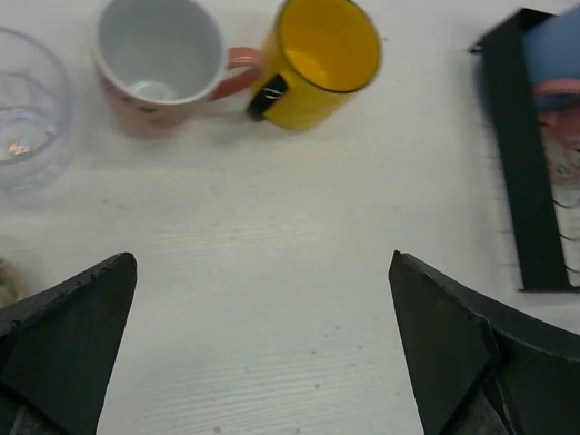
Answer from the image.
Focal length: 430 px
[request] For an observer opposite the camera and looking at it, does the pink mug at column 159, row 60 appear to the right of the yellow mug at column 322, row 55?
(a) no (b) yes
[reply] b
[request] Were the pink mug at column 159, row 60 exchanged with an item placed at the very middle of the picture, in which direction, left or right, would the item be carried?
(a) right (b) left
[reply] b
